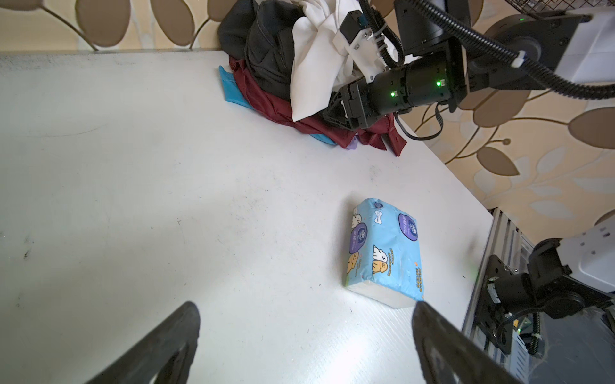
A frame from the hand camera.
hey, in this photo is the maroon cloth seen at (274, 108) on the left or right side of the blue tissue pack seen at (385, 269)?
left
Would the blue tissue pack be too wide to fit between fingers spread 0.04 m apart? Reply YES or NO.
YES
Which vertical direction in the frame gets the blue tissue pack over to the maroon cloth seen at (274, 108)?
up
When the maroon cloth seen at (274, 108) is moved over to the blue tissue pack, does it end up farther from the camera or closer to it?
closer
